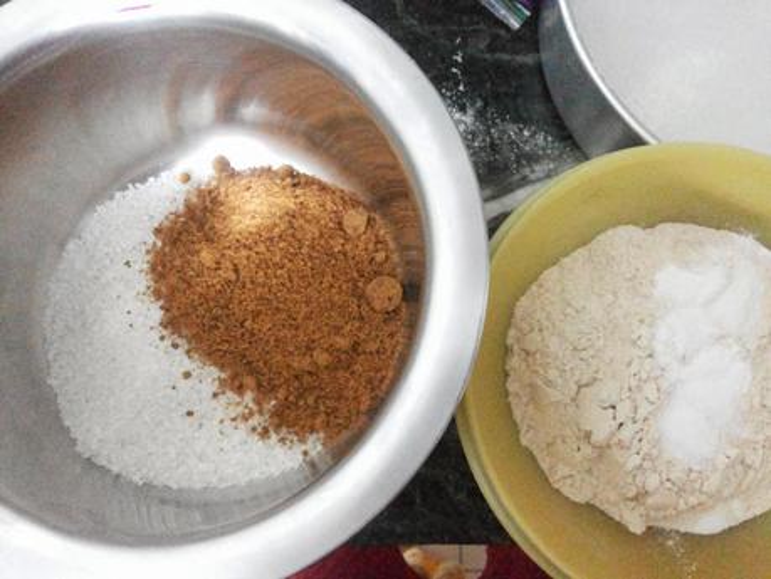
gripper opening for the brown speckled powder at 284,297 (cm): 9.4
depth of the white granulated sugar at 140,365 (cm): 59.5
